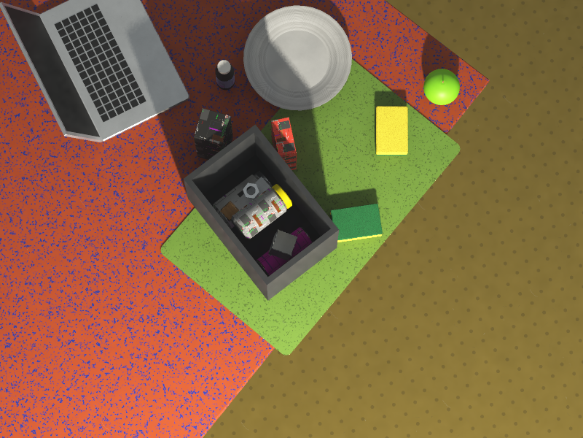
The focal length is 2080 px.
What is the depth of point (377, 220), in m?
4.757
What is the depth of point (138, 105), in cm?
482.8
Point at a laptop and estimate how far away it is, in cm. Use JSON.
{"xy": [98, 65], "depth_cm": 484.6}
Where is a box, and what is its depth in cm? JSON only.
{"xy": [212, 133], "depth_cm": 462.3}
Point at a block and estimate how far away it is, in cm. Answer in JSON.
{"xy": [283, 244], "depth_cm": 466.3}
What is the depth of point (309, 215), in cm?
471.6
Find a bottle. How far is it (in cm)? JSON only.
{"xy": [224, 75], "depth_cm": 474.3}
